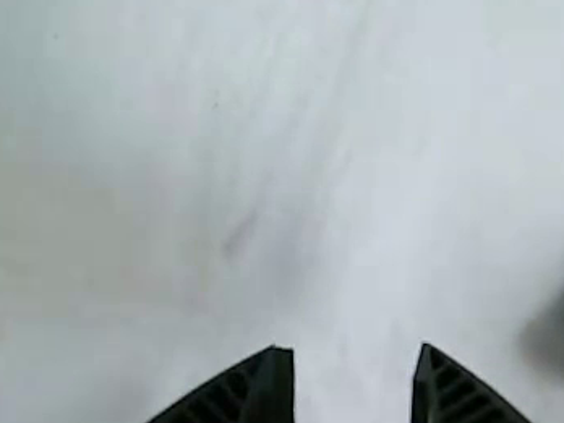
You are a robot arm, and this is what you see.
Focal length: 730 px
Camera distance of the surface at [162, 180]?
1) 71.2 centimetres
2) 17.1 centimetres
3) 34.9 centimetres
2)
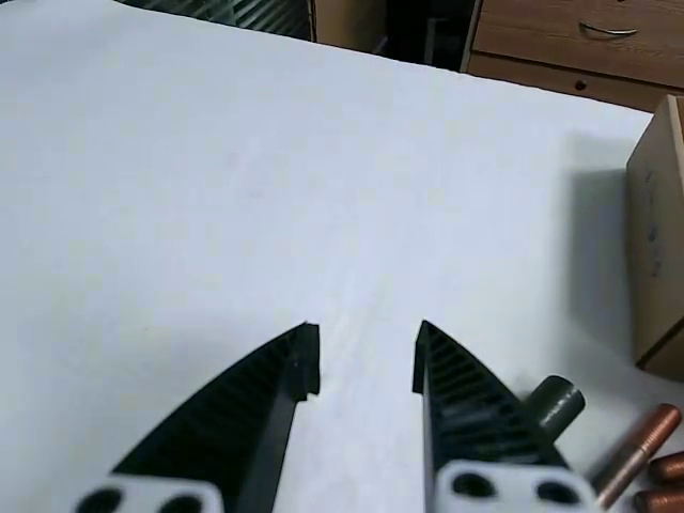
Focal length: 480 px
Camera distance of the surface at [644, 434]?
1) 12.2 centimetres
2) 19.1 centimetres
2)
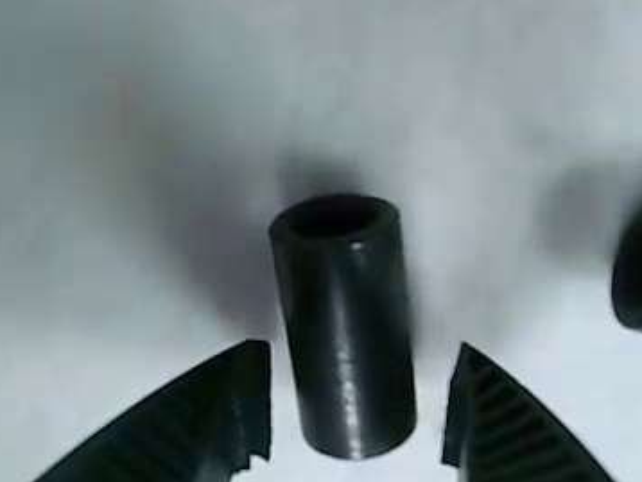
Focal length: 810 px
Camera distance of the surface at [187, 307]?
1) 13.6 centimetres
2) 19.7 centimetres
1)
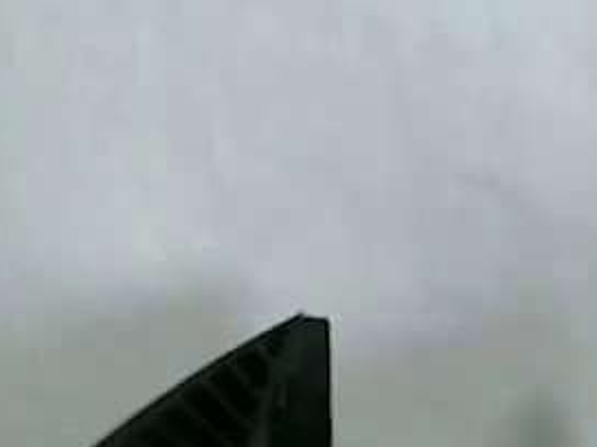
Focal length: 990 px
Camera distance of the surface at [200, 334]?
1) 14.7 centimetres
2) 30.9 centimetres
1)
